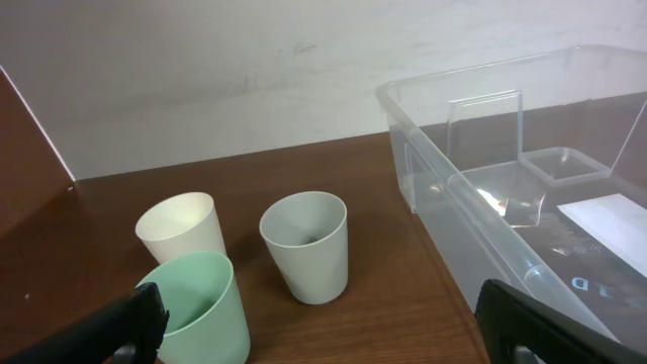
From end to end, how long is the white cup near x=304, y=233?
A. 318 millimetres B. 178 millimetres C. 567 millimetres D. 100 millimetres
D
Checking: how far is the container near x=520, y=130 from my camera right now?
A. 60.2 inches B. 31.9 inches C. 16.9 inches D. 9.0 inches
C
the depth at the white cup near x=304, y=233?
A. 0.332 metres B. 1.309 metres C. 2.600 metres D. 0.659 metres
A
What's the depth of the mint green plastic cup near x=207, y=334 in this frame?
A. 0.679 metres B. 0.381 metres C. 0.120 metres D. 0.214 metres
D
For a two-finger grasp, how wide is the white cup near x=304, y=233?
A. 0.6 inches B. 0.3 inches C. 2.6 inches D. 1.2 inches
C
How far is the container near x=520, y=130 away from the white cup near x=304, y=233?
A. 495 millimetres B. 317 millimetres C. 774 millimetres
B
